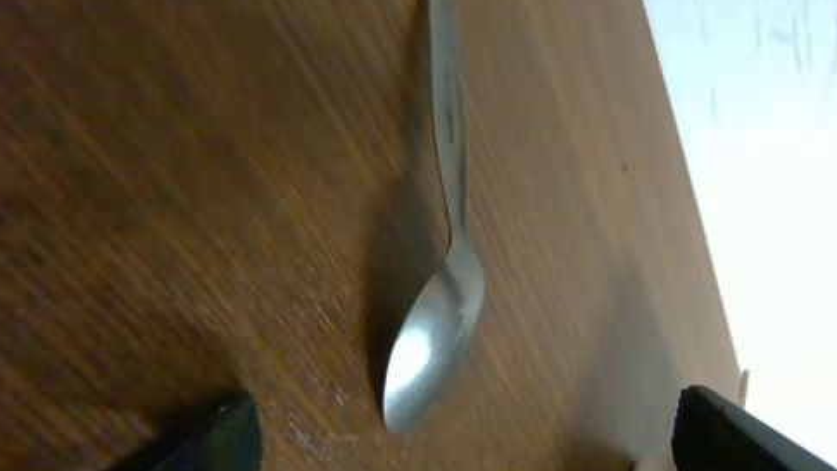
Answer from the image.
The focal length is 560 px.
Question for the scene: gripper goes 0.06 metres ahead in its facing direction — is the spoon at (440, 321) still beyond it? -> no
